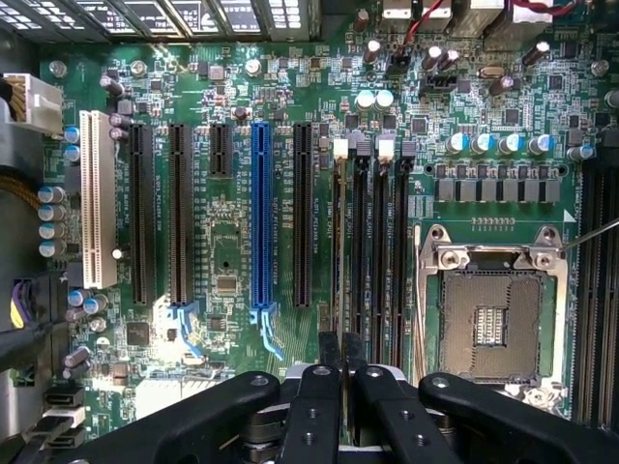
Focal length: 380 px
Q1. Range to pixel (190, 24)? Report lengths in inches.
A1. Pixel (190, 24) sits about 7.4in away.

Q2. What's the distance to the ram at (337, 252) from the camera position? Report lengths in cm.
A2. Maybe 19.0cm.

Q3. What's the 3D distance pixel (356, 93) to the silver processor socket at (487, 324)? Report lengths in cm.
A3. Close to 13.3cm.

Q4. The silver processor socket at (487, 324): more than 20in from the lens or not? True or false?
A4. false

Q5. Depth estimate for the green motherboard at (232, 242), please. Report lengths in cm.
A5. Its depth is about 19.3cm.

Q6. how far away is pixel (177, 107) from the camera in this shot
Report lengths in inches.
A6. I'd say 7.5in.

